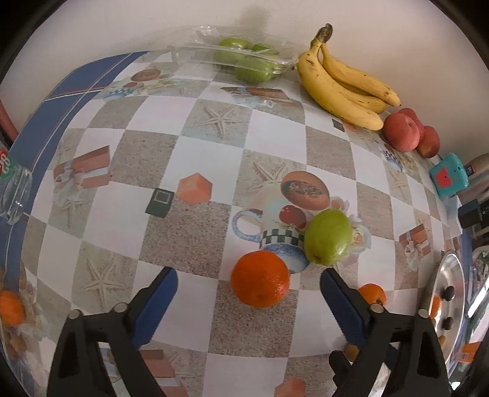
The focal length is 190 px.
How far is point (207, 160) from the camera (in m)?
0.167
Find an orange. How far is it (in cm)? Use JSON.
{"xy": [260, 277], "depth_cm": 10.9}
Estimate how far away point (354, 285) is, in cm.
15.4
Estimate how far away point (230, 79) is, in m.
0.225
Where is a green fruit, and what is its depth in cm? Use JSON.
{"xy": [328, 236], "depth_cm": 12.9}
